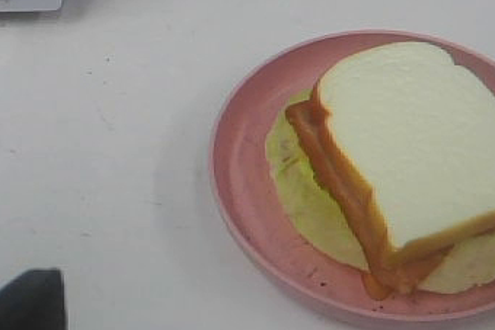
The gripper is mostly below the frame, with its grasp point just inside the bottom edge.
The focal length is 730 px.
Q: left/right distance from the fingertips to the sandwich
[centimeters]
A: 7.2 cm to the right
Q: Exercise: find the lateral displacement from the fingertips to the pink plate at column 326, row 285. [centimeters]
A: 2.4 cm to the right
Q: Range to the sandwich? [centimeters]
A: approximately 38.9 cm
